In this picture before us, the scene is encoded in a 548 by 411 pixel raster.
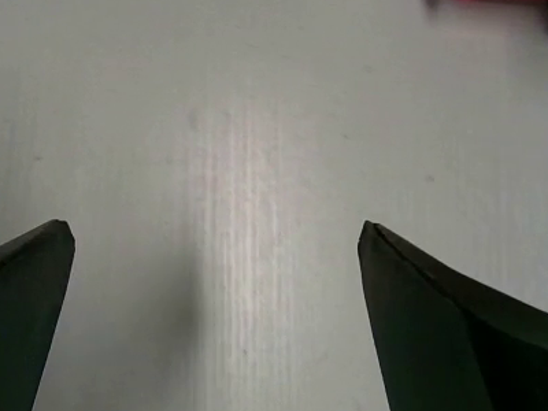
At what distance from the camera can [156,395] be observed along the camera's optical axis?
0.255m

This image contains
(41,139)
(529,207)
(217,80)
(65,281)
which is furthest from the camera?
(529,207)

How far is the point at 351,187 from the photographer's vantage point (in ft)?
0.954

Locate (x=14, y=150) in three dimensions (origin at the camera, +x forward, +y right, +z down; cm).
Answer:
(24.7, -12.4, -2.6)

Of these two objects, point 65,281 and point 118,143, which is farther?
point 118,143

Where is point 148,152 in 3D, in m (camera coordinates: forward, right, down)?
(0.264, -0.063, -0.026)

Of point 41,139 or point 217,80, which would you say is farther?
point 217,80

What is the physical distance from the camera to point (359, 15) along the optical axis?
0.302 metres

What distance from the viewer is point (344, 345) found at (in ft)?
0.925

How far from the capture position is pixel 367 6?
0.996ft

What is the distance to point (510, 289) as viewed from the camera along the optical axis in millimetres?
310

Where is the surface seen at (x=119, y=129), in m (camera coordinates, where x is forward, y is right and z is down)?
(0.261, -0.077, -0.038)

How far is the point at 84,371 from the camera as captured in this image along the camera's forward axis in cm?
24.7

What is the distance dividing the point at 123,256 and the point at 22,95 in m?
0.093

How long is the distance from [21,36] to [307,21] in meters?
0.150

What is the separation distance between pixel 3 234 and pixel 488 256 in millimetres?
255

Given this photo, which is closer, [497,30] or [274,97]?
[274,97]

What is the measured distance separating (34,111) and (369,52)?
0.595 ft

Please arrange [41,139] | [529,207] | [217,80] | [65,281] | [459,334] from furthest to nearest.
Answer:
1. [529,207]
2. [217,80]
3. [41,139]
4. [65,281]
5. [459,334]

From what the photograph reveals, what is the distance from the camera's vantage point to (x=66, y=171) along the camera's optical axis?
0.253 metres

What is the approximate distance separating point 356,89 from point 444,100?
0.054 meters

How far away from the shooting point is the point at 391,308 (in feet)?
0.417

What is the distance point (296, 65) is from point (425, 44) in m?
0.080
